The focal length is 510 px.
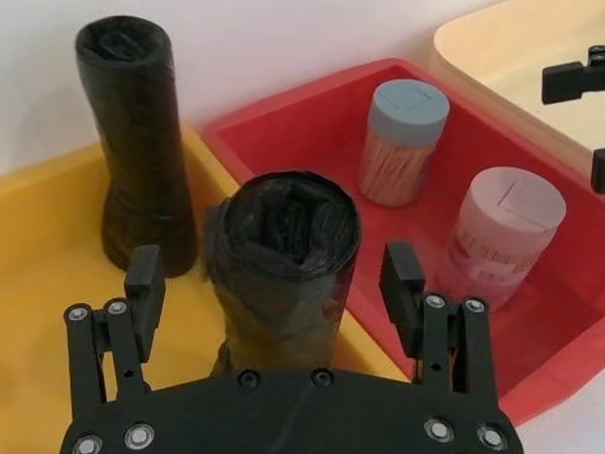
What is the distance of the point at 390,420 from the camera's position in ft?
0.376

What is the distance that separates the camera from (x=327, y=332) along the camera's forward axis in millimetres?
174

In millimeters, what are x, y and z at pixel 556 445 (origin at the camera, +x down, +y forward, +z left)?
(120, 296, -139)

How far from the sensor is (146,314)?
0.153m

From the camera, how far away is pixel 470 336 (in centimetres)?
14.9

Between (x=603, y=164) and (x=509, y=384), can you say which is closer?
(x=603, y=164)

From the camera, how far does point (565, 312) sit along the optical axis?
13.34 inches

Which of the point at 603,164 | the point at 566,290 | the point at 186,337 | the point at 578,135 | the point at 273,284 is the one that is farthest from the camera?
the point at 578,135

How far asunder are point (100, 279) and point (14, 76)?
0.135 metres

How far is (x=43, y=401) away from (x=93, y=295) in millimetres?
70

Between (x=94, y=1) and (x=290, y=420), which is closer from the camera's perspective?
(x=290, y=420)

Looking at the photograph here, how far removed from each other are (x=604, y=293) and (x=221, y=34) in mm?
287

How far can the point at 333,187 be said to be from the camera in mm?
163

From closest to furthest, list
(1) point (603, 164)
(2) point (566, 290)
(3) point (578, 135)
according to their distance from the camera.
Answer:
(1) point (603, 164) → (2) point (566, 290) → (3) point (578, 135)

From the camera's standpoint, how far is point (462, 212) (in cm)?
30.3

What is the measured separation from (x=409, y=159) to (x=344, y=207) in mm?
209

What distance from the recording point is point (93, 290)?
316 millimetres

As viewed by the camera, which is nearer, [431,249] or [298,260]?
[298,260]

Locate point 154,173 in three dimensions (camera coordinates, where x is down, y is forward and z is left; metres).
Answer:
(-0.029, 0.269, 0.080)

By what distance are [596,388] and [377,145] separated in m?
0.199

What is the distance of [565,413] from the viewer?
1.015 ft

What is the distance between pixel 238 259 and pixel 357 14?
0.299 m

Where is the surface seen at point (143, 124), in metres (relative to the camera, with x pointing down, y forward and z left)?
(-0.050, 0.242, 0.077)
